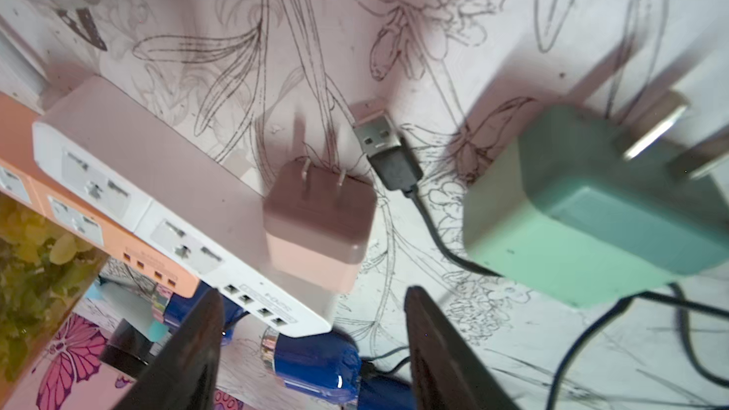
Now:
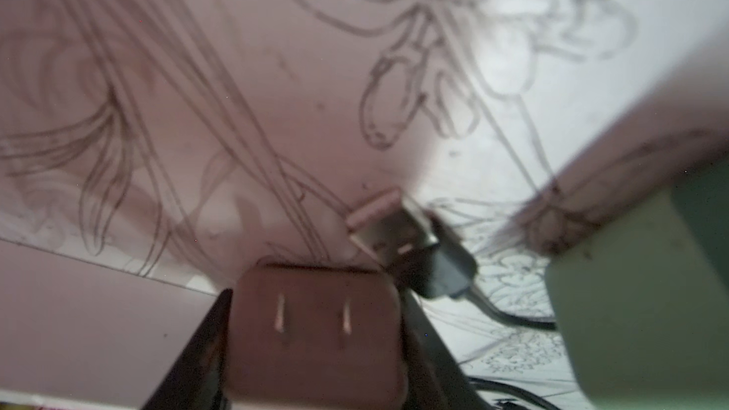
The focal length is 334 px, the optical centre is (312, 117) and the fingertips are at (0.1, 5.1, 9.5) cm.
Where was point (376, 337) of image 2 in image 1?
[355, 208]
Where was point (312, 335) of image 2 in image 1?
[320, 198]
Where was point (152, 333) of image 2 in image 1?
[216, 196]
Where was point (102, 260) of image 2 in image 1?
[198, 141]
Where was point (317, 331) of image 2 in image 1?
[324, 196]
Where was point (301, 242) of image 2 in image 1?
[325, 148]
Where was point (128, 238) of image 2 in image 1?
[223, 124]
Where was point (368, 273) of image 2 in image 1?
[362, 182]
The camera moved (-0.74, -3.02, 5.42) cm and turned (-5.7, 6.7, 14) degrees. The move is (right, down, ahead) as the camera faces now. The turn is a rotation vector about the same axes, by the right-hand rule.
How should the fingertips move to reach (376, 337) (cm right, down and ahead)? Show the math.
In image 1: (355, 208)
Lens distortion: small
Without the rotation = (355, 208) rotated by (5.7, -6.7, -14) degrees = (332, 165)
Parallax in y = 165 - 337 = -172 px
Pixels from centre = 165 - 117 = 48 px
Depth = (focal length * move down - pixels from centre * move ahead) / parallax = (334 * (-3.02) - 48 * 5.42) / (-172) = (-1008.68 - 260.16) / (-172) = -1268.84 / (-172) = 7.4 cm
Right of the camera ~ 1.4 cm
Down from the camera ~ 4.5 cm
Offset = (right, down, depth) - fingertips = (1.4, 4.5, 7.4) - (0.1, 5.1, 9.5) = (1.3, -0.6, -2.1) cm
Between the fingers? maybe
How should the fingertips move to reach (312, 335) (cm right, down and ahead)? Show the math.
In image 1: (320, 198)
Lens distortion: small
Without the rotation = (320, 198) rotated by (5.7, -6.7, -14) degrees = (296, 164)
Parallax in y = 164 - 335 = -171 px
Pixels from centre = 164 - 117 = 47 px
Depth = (focal length * move down - pixels from centre * move ahead) / parallax = (334 * (-3.02) - 47 * 5.42) / (-171) = (-1008.68 - 254.74) / (-171) = -1263.42 / (-171) = 7.4 cm
Right of the camera ~ 0.0 cm
Down from the camera ~ 4.5 cm
Offset = (right, down, depth) - fingertips = (0.0, 4.5, 7.4) - (0.1, 5.1, 9.5) = (-0.1, -0.6, -2.1) cm
Between the fingers? maybe
